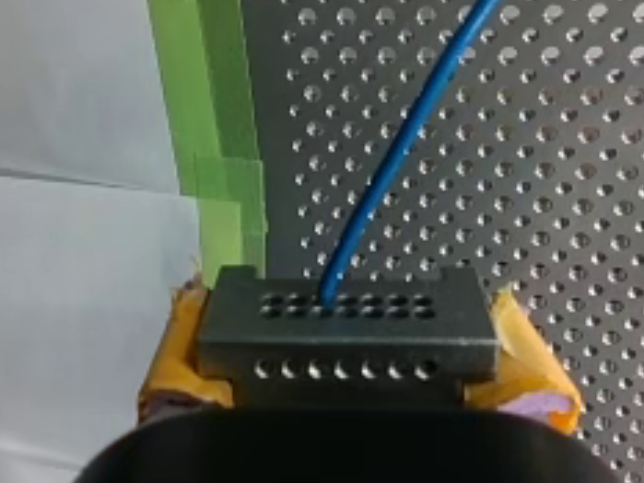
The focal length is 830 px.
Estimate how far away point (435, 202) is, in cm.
45.1
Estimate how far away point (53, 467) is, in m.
0.629
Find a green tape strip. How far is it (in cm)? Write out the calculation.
Location: (222, 131)
Opposite edges: (160, 64), (245, 54)
Size in the image = √((245 − 160)² + (64 − 54)²) = 86 px
True size ≈ 4.8 cm
Distance = focal length × true size / size in the image = 830 × 4.8 / 86 = 46.3 cm
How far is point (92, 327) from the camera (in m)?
0.552
